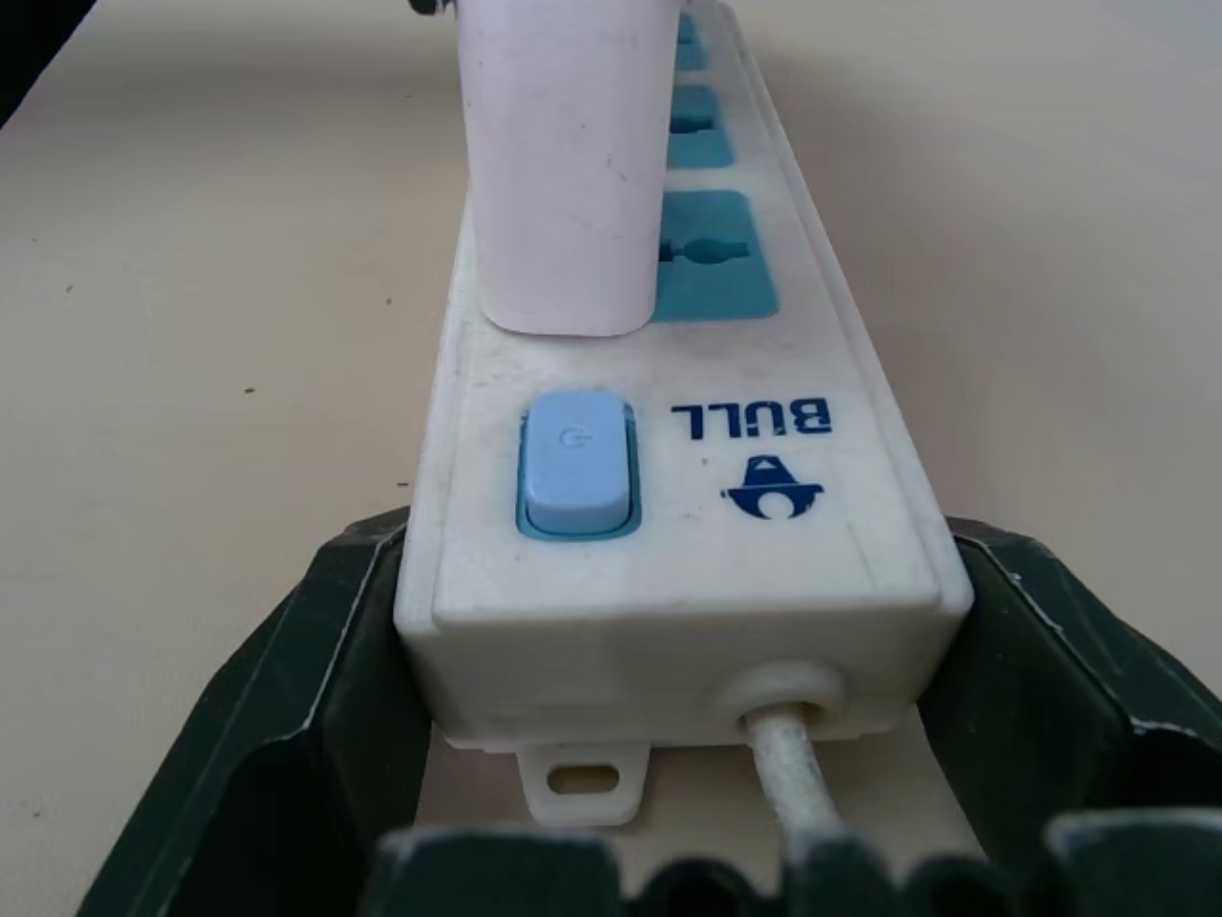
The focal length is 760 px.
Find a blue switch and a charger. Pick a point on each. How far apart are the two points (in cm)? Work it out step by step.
Blue switch: at (575, 467), depth ≈ 7.6 cm
Charger: at (564, 163), depth ≈ 8.0 cm
Offset across the image ≈ 3.2 cm
Depth offset = 8.0 - 7.6 = 0.4 cm
Total distance = √(offset across the image² + depth offset²) = √(3.2² + 0.4²) = 3.2 cm
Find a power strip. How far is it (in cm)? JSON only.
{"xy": [764, 516], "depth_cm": 7.5}
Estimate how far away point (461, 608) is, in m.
0.069
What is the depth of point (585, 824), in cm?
9.0
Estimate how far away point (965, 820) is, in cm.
9.0
